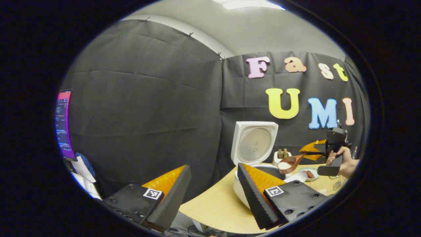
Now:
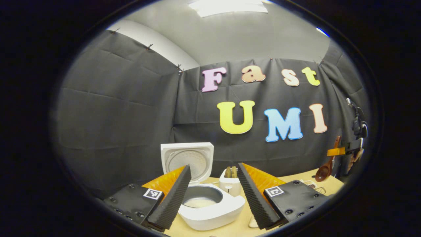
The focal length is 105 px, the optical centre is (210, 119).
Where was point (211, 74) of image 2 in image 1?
[256, 62]
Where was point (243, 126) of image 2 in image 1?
[291, 112]
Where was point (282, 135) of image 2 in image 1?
[322, 123]
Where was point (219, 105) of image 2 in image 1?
[268, 91]
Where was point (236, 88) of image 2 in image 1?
[281, 76]
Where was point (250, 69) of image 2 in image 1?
[291, 60]
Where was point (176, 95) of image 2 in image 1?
[221, 81]
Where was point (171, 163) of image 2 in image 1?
[243, 141]
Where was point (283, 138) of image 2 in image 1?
[323, 126]
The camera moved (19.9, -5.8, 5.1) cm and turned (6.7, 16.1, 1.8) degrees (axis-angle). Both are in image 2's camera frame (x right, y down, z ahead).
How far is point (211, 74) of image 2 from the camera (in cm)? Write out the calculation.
In image 1: (256, 62)
Lens distortion: too large to triangulate
Depth ≈ 112.9 cm
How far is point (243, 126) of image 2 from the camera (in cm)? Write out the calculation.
In image 1: (291, 112)
Lens distortion: too large to triangulate
Depth ≈ 86.3 cm
